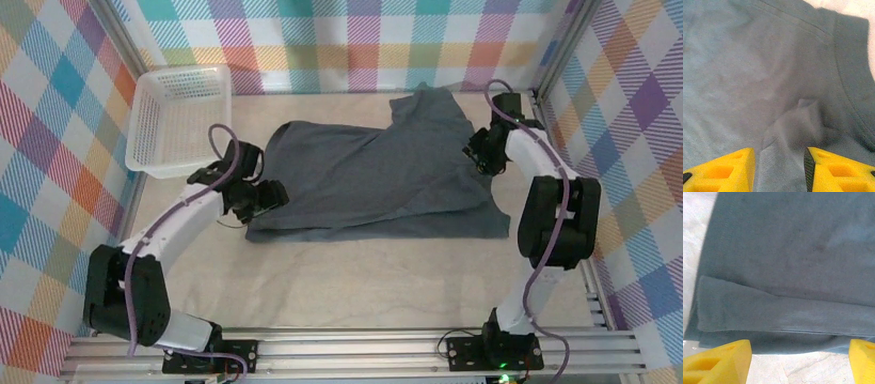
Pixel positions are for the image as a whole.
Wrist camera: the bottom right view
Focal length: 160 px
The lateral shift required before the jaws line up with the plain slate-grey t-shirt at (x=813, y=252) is 0.7 inches to the right.
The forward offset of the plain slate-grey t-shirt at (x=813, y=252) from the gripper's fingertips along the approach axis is 4.6 inches.
